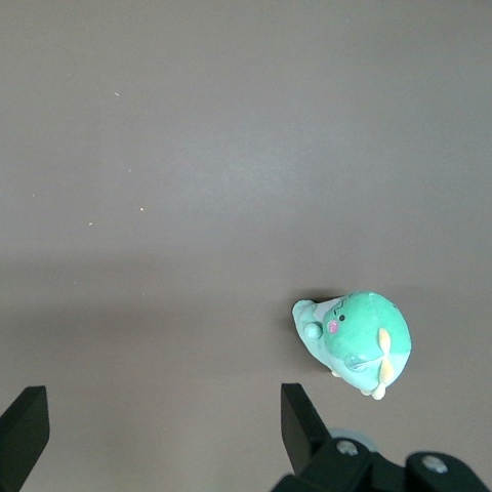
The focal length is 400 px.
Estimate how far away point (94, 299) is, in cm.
63.4
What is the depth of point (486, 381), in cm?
65.8
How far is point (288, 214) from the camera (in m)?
0.625
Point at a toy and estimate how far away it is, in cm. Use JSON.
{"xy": [356, 332], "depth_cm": 47.5}
